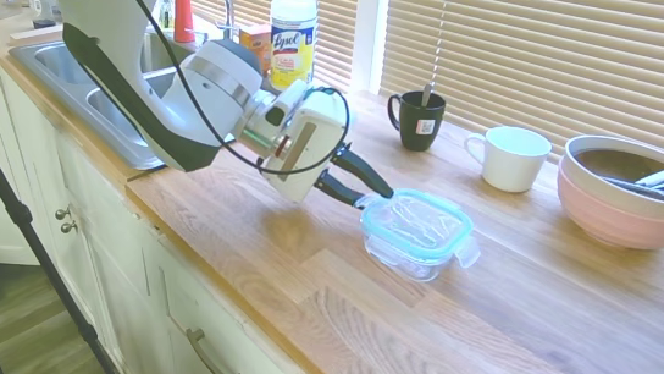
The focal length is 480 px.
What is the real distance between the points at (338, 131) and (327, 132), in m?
0.017
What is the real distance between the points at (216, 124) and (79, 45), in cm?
19.2
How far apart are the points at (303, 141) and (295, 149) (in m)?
0.023
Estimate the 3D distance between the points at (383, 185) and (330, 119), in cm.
13.2
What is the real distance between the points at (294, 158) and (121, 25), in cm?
33.5
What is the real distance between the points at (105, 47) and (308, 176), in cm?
36.1
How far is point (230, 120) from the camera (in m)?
0.603
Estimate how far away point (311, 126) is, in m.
0.650
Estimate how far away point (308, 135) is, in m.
0.663
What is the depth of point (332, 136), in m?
0.639
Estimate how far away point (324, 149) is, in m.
0.661
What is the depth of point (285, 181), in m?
0.744
